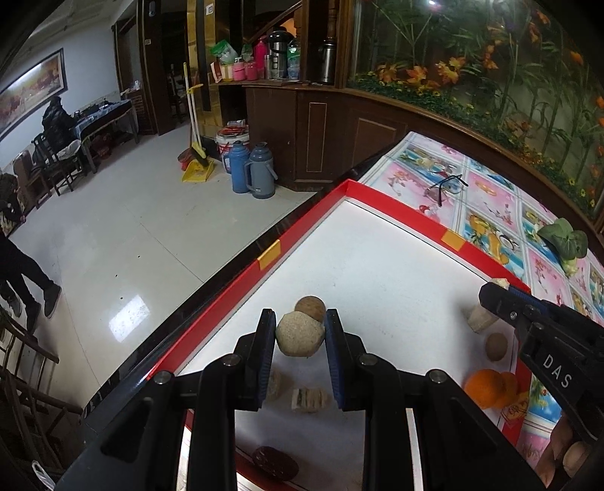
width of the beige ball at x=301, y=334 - 25 mm
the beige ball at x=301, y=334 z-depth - 117 mm
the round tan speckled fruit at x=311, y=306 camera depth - 151 mm
